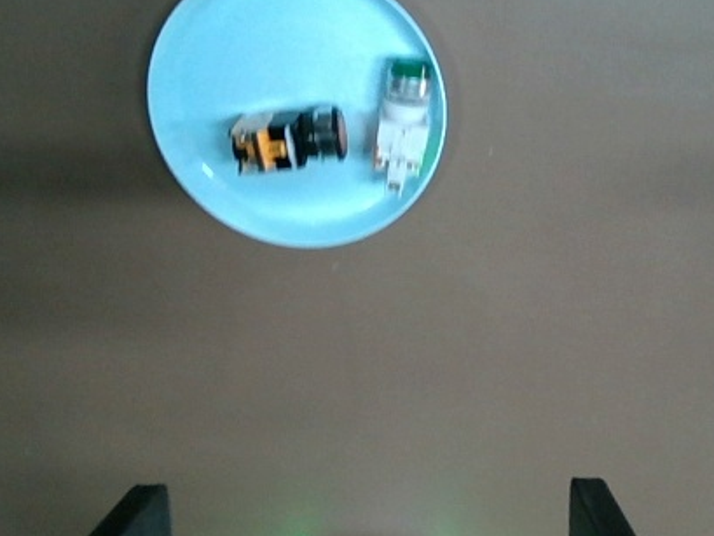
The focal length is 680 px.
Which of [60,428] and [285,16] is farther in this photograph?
[60,428]

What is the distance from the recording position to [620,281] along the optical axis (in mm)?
483

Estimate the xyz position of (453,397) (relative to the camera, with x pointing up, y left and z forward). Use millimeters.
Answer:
(-105, -79, 552)

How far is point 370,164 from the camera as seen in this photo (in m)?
0.450

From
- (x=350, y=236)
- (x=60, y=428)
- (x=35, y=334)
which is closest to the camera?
(x=350, y=236)

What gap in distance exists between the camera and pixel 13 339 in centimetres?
55.2

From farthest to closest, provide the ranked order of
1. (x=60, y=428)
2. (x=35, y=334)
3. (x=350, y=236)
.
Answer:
(x=60, y=428)
(x=35, y=334)
(x=350, y=236)

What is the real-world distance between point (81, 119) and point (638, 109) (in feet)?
1.183

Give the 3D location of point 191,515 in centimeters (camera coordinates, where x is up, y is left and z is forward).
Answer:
(-22.8, 15.1, 64.8)

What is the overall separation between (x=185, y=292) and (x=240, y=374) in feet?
0.275

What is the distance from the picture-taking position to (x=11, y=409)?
0.592 m

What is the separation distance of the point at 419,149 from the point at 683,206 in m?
0.194

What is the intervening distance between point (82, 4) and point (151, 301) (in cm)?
21.4

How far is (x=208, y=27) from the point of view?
410mm

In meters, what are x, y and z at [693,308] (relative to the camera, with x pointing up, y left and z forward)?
(-0.031, -0.254, 0.490)

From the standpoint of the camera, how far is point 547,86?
41.4 cm

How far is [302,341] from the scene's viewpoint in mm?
533

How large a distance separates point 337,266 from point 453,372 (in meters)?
0.131

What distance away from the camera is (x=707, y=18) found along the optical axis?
0.383 metres

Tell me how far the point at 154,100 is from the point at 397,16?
0.526ft

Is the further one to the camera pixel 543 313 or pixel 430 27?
pixel 543 313

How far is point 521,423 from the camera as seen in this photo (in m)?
0.561

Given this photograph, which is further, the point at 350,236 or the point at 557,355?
the point at 557,355
